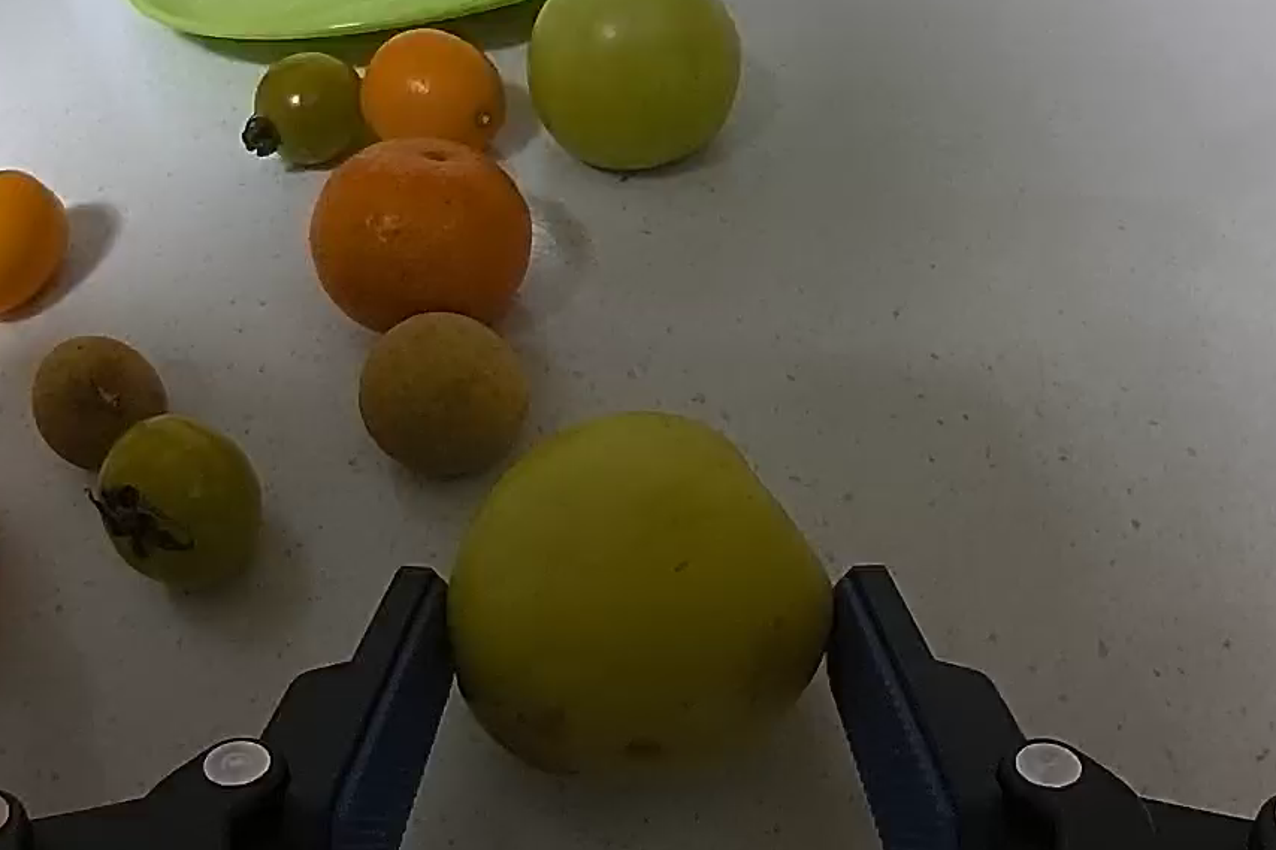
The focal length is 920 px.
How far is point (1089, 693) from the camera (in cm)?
13.2
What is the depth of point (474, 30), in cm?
25.9
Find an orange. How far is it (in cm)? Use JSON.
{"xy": [416, 224], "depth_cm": 16.0}
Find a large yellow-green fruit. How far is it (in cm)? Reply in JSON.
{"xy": [640, 608], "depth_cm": 9.9}
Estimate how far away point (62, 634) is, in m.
0.139
